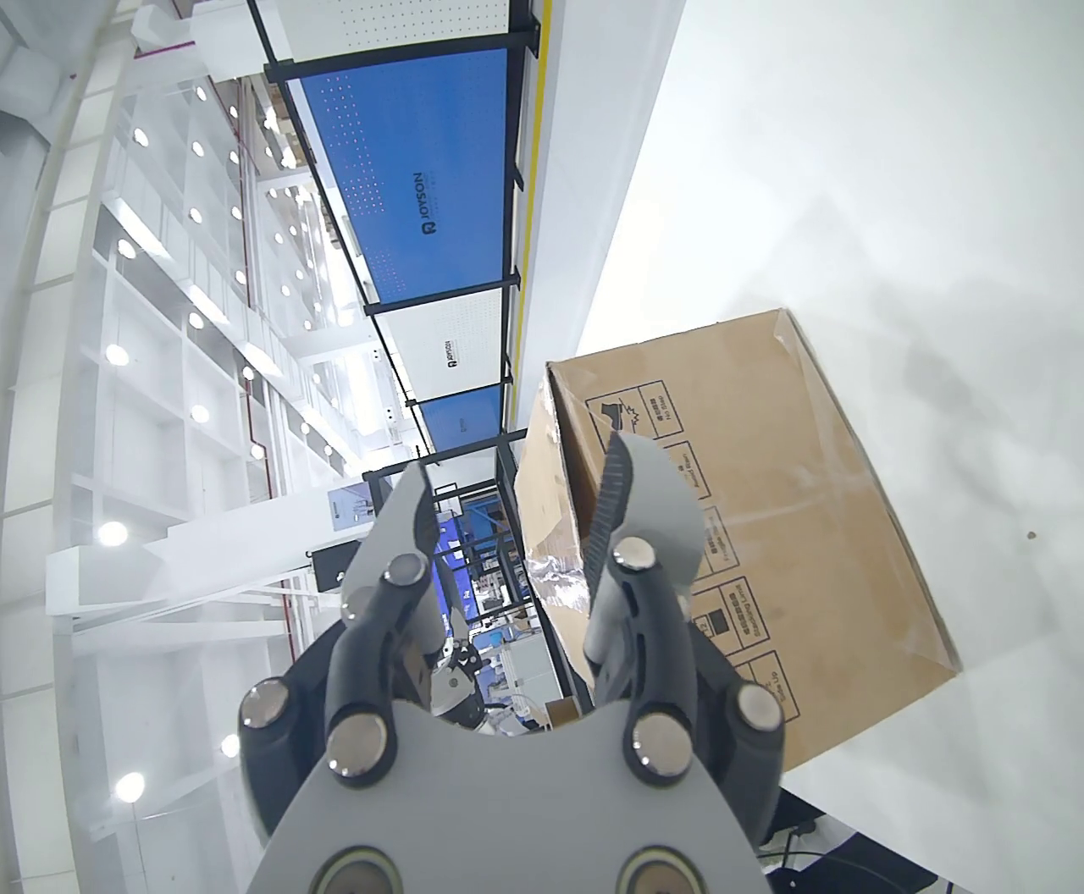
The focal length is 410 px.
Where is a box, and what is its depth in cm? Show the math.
Location: (762, 526)
Opposite edges: (616, 348), (826, 751)
Size in pixels = sqrt((826 - 616)**2 + (751 - 348)**2) = 454 px
Physical size ~ 22.8 cm
Distance = focal length * physical size / size in pixels = 410 * 22.8 / 454 = 20.6 cm
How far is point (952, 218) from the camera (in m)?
0.16
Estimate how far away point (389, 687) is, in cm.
6.6
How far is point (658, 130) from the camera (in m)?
0.31
